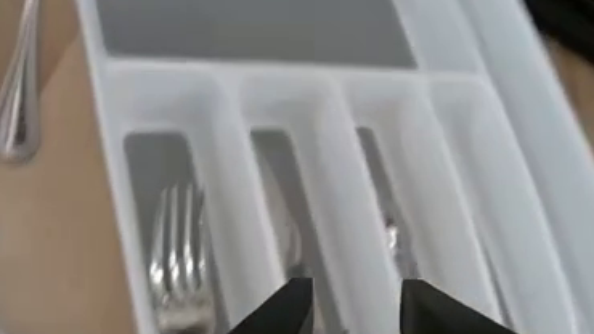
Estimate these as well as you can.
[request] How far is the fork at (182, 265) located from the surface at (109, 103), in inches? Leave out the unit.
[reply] 3.0
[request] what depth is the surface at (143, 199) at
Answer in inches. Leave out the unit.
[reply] 9.5
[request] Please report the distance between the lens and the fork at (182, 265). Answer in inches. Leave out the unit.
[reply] 9.1
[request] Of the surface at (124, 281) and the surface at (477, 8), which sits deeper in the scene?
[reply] surface at (477, 8)
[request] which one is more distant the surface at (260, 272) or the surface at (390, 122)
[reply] surface at (390, 122)
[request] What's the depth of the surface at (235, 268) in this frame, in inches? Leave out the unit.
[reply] 9.4
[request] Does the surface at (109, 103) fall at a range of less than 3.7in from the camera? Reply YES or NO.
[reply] NO.
